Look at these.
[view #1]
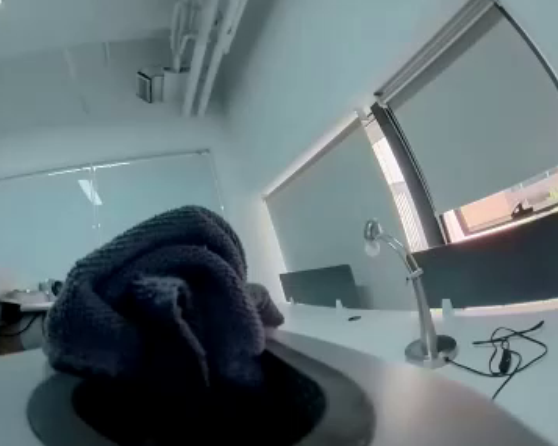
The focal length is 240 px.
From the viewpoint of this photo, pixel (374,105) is 4.2ft away.
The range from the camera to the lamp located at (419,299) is 2.1ft.
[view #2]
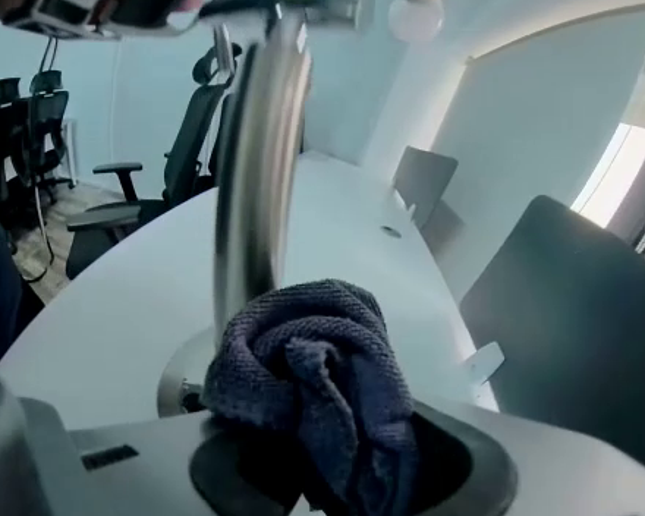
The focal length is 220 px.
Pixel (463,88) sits 3.3ft from the camera.
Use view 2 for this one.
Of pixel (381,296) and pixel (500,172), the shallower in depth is pixel (381,296).
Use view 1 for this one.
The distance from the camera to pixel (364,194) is 4.5ft.
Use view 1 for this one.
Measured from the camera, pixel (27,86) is 4.5ft away.
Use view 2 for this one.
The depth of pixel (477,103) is 2.7ft.
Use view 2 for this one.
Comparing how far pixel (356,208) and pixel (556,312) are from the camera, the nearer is pixel (556,312).
